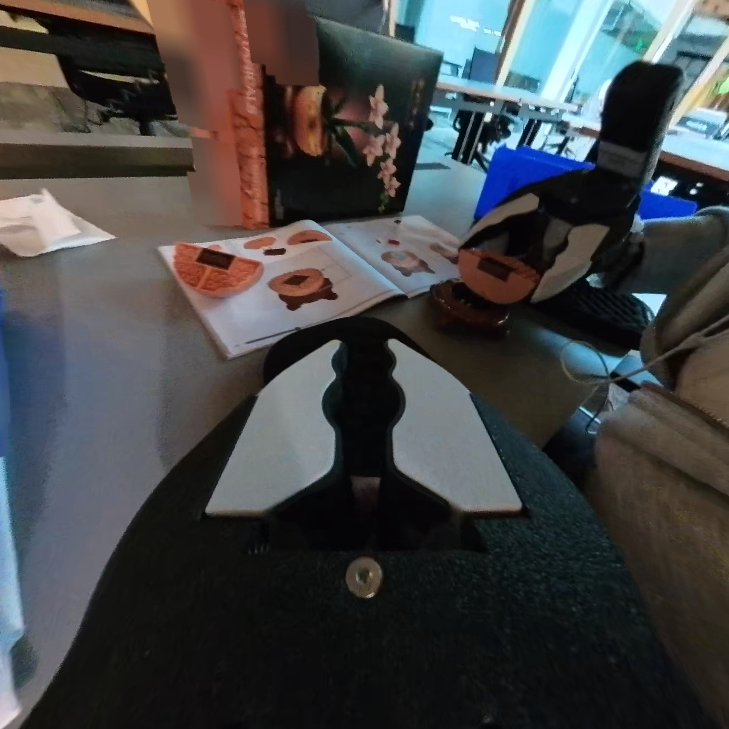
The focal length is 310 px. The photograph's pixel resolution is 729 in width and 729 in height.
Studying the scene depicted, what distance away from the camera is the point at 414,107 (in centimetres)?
39.5

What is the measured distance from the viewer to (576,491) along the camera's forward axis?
66 millimetres

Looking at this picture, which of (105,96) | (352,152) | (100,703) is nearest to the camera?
(100,703)

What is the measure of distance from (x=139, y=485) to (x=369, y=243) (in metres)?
0.356

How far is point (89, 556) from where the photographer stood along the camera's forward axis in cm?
13.7

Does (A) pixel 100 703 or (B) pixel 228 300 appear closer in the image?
(A) pixel 100 703

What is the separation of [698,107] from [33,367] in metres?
7.038

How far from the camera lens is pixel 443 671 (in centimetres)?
4.0

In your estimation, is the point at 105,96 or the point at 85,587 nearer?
the point at 85,587

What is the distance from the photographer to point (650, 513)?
166mm

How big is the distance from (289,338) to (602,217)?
295mm

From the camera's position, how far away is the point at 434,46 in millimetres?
3848

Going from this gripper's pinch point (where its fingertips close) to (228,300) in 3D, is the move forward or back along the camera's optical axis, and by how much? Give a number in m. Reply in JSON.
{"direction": "forward", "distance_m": 0.131}

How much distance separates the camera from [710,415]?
15.9cm

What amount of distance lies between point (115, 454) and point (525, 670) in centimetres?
20.4

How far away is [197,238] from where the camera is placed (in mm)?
337

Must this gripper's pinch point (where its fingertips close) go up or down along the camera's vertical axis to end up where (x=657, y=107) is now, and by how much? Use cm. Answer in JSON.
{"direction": "up", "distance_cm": 17.5}

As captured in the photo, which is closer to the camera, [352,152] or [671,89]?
[671,89]

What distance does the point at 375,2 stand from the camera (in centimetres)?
40.8

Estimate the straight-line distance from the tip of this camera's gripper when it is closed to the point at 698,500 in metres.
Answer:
0.177

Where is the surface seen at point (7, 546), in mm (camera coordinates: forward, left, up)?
(133, 156, -79)

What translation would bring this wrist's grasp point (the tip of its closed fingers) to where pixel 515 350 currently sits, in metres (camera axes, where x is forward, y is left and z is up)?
(0.159, -0.150, 0.005)

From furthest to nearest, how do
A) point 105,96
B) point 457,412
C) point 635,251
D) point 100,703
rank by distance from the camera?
point 105,96
point 635,251
point 457,412
point 100,703

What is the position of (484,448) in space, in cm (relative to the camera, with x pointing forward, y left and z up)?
(7.7, -3.0, -2.1)

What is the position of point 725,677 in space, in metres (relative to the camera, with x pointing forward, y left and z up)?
(0.130, -0.153, -0.133)

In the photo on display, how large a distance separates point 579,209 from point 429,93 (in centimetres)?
26.4

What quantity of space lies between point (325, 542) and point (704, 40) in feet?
23.566
